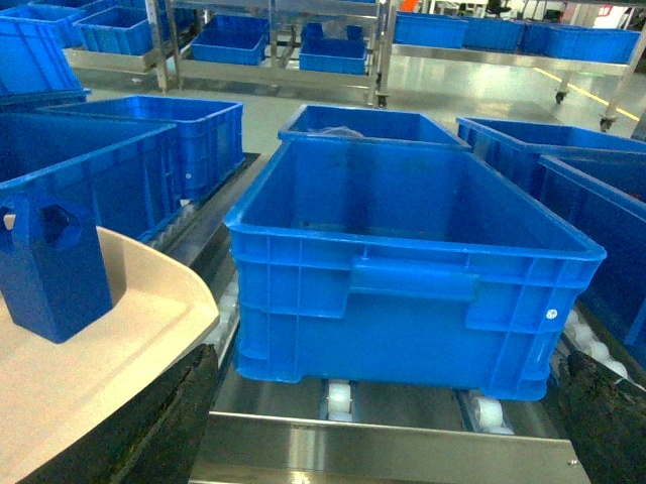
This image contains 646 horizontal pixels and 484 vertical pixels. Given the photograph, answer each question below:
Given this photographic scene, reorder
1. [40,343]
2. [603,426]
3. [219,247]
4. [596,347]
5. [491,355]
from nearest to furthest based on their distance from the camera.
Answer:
[603,426] < [40,343] < [491,355] < [596,347] < [219,247]

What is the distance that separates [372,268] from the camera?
1.070 ft

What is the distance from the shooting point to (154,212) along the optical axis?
2.287 ft

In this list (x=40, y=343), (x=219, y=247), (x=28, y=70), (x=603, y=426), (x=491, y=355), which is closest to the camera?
(x=603, y=426)

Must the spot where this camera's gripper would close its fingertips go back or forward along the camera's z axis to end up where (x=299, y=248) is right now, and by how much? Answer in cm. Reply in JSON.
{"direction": "forward", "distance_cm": 23.3}

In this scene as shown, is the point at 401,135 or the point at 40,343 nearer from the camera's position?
the point at 40,343

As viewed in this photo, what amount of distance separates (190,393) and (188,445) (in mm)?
12

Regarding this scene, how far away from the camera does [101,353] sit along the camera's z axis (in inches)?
11.28

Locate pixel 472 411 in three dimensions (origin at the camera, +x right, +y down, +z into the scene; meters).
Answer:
(0.137, 0.156, 0.389)

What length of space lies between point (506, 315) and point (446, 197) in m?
0.435

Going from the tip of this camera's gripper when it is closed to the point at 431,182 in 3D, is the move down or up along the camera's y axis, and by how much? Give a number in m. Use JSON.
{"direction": "up", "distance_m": 0.153}

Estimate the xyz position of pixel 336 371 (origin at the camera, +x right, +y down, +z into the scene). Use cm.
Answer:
(0.5, 11.7, 39.1)

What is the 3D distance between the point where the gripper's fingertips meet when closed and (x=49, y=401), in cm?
24.4

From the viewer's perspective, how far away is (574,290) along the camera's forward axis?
0.349 metres

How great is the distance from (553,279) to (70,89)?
49.75 inches

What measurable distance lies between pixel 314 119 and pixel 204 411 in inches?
44.54

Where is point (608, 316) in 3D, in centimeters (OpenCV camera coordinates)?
(37.9, 8.9, 54.7)

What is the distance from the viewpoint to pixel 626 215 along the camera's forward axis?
52.7 cm

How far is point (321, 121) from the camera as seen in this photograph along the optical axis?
3.757ft

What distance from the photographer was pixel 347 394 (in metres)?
0.386

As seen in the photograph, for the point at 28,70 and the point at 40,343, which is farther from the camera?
the point at 28,70

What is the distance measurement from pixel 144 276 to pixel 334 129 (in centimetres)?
79.7

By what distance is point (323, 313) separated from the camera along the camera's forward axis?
0.358m

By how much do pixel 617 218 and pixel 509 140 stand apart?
1.193ft

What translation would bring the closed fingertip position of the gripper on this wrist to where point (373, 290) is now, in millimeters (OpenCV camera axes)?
(26, 10, 231)

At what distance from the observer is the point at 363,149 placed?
731 mm

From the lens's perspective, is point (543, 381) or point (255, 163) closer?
point (543, 381)
